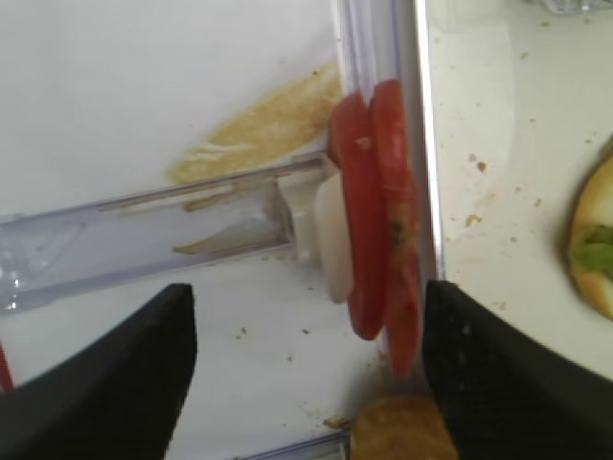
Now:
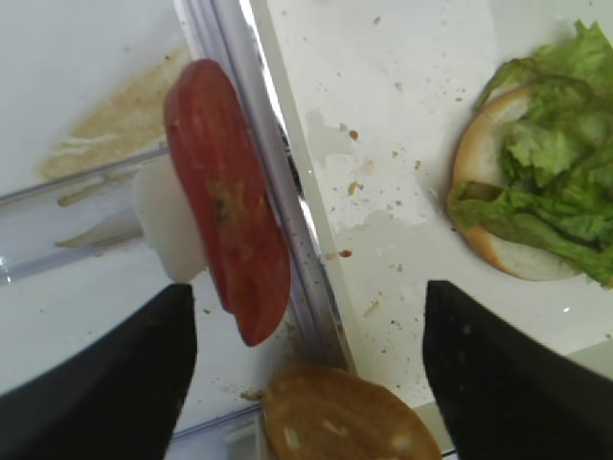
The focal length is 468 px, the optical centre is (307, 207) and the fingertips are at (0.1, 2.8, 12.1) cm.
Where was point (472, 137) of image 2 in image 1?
[602, 180]
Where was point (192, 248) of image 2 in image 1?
[345, 268]
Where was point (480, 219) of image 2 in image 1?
[605, 265]
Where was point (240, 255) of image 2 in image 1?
[405, 280]
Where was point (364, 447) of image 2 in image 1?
out of view
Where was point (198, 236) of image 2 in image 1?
[352, 256]
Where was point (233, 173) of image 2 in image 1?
[411, 197]
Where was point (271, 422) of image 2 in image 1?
[361, 453]
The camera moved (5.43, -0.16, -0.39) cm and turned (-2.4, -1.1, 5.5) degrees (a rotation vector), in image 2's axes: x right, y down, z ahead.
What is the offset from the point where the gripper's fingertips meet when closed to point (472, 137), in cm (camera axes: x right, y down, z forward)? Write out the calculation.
In image 1: (602, 180)
Lens distortion: small
Without the rotation = (602, 180) rotated by (2.4, 1.1, -5.5) degrees = (611, 131)
Parallax in x = 611 - 472 = 139 px
Pixels from centre = 611 - 307 = 304 px
Depth = (focal length * move right - pixels from centre * move ahead) / parallax = (468 * 5.43 - 304 * (-0.39)) / 139 = (2541.24 - (-118.56)) / 139 = 2659.8 / 139 = 19.1 cm
Right of the camera = (x - centre x) * depth / focal length = (472 - 307) * 19.1 / 468 = 6.7 cm
Down from the camera = (y - centre y) * depth / focal length = (137 - 207) * 19.1 / 468 = -2.9 cm
From the fingertips = (right, down, depth) - fingertips = (6.7, -2.9, 19.1) - (0.1, 2.8, 12.1) = (6.6, -5.7, 7.0) cm
Between the fingers? no
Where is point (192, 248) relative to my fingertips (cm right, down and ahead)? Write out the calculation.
In image 1: (345, 268)
Lens distortion: small
Without the rotation = (345, 268) rotated by (2.4, 1.1, -5.5) degrees = (359, 244)
Parallax in x = 359 - 192 = 167 px
Pixels from centre = 359 - 307 = 52 px
Depth = (focal length * move right - pixels from centre * move ahead) / parallax = (468 * 5.43 - 52 * (-0.39)) / 167 = (2541.24 - (-20.28)) / 167 = 2561.52 / 167 = 15.3 cm
Right of the camera = (x - centre x) * depth / focal length = (192 - 307) * 15.3 / 468 = -3.8 cm
Down from the camera = (y - centre y) * depth / focal length = (248 - 207) * 15.3 / 468 = 1.3 cm
From the fingertips = (right, down, depth) - fingertips = (-3.8, 1.3, 15.3) - (0.1, 2.8, 12.1) = (-3.9, -1.5, 3.2) cm
Between the fingers? no
